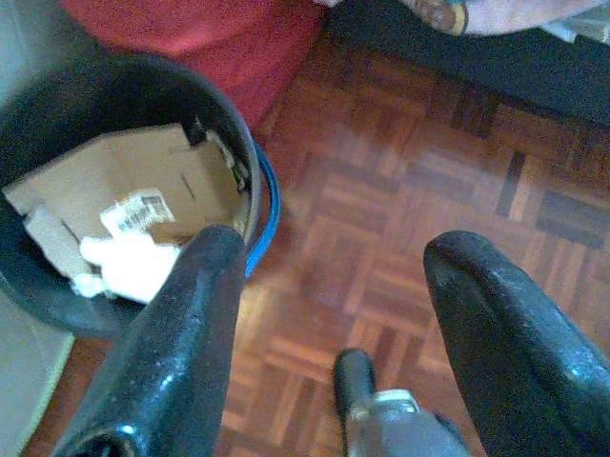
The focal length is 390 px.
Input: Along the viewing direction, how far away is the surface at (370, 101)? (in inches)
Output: roughly 26.2 inches
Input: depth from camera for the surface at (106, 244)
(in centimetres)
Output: roughly 42.0 centimetres
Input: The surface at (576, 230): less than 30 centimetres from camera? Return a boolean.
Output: false
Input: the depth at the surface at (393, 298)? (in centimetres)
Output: roughly 63.8 centimetres
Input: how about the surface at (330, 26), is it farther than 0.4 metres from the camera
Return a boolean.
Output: true
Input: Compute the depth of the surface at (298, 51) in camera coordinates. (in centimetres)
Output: roughly 60.7 centimetres
